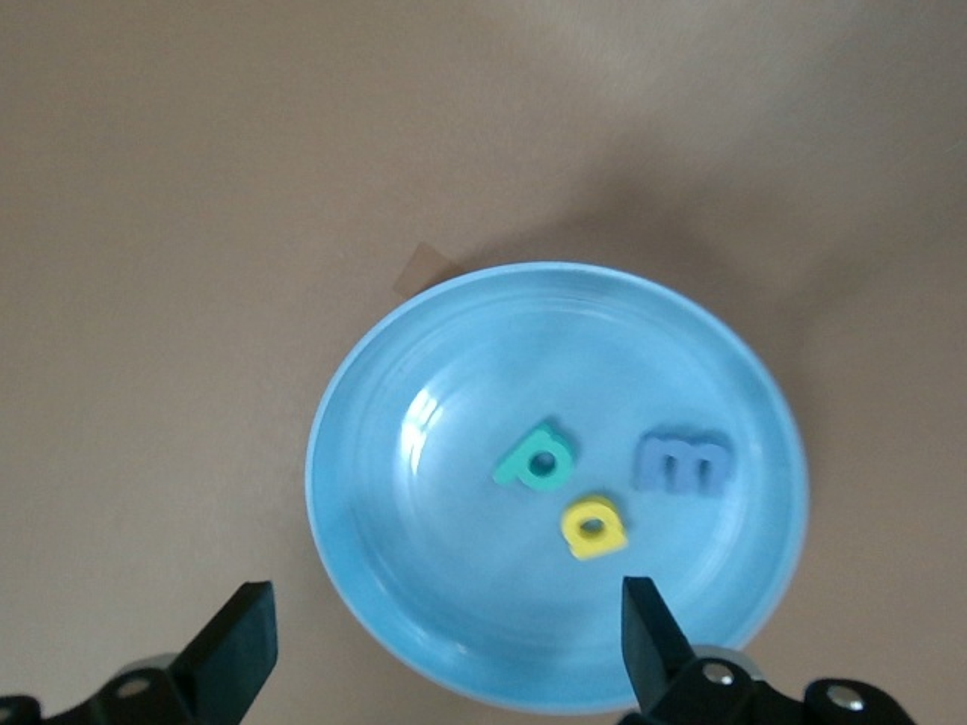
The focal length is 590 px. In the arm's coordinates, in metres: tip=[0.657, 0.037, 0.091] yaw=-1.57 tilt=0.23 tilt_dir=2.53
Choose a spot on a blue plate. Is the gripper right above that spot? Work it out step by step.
Blue plate: at (451, 562)
Where the gripper would land: (492, 456)
Error right in the image ≈ -0.019 m
Error up in the image ≈ -0.052 m
Image right, in the arm's axes = (cos(yaw), sin(yaw)) = (cos(-1.57), sin(-1.57)) = (0.001, -1.000)
Image up, in the arm's axes = (-sin(yaw), cos(yaw)) = (1.000, 0.001)
Move = error right · image right + error up · image up = -0.019 · (0.001, -1.000) + (-0.052) · (1.000, 0.001) = (-0.052, 0.019) m
Target = tip + move = (0.657, 0.037) + (-0.052, 0.019) = (0.605, 0.056) m
Distance to move = √((-0.052)² + 0.019²) = 0.055 m
Lined up (within 0.02 m)? 0.055 ≥ 0.02, so no
